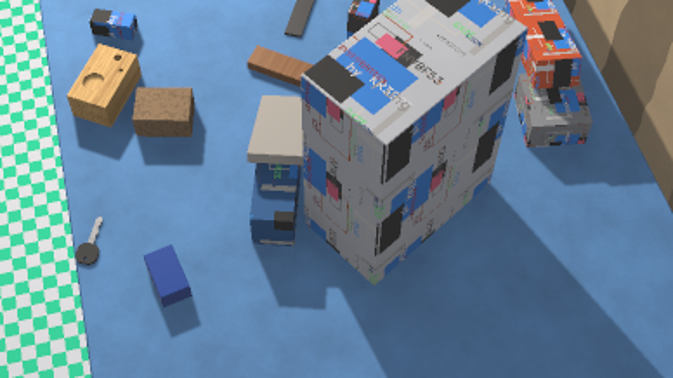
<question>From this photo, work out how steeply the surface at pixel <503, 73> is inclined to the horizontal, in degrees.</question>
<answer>90 deg</answer>
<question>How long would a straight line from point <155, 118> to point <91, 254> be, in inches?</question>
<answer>6.4 inches</answer>
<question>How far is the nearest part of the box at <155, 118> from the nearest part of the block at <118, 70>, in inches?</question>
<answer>0.7 inches</answer>
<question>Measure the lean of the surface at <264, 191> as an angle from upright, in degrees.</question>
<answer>90 deg</answer>
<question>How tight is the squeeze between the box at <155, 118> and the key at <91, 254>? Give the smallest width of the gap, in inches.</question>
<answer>4.2 inches</answer>
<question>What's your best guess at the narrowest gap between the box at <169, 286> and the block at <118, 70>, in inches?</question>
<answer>7.0 inches</answer>
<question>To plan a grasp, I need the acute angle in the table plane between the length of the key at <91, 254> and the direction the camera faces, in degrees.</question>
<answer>10 deg</answer>
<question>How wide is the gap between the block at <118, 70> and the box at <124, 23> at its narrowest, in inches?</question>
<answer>1.5 inches</answer>
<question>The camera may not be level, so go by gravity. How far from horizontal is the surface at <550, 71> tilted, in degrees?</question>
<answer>70 deg</answer>
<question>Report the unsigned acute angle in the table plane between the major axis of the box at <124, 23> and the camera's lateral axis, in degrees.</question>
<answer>11 deg</answer>
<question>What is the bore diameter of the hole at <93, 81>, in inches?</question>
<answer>1.0 inches</answer>
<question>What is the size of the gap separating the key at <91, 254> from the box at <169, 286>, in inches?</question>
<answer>2.0 inches</answer>
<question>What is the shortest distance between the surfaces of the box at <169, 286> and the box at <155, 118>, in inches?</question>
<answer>5.7 inches</answer>
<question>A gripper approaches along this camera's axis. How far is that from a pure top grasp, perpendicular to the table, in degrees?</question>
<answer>31 deg</answer>
